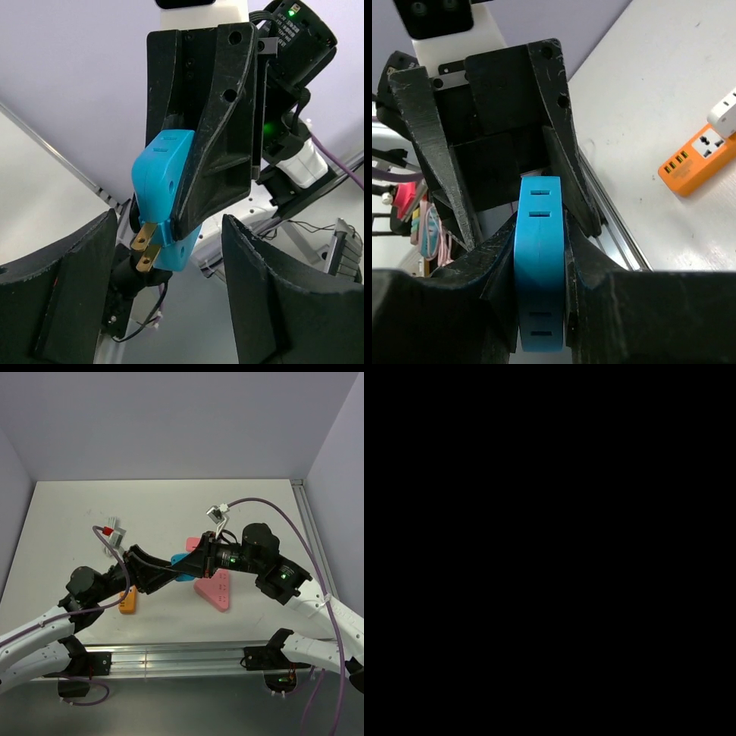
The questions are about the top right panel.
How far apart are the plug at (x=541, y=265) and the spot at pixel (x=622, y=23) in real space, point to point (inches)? Approximately 28.1in.
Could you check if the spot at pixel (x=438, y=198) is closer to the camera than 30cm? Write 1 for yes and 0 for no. 1
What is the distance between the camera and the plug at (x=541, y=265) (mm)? 93mm from the camera.
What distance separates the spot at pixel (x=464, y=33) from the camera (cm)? It's 18.6cm away.
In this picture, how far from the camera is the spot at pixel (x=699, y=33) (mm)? Approximately 507mm.
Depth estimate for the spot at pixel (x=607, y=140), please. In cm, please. I'd say 59.3cm.
